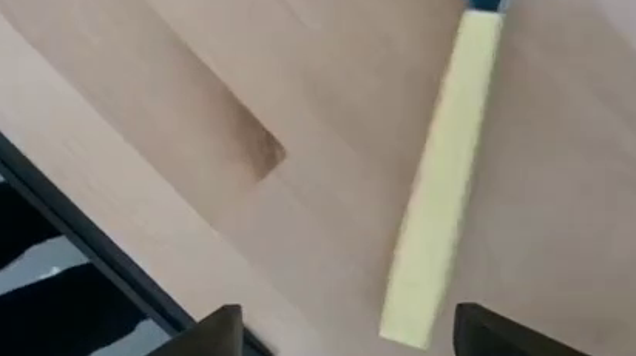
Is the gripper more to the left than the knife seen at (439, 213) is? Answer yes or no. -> Yes
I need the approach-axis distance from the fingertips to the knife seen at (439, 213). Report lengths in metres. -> 0.054 m
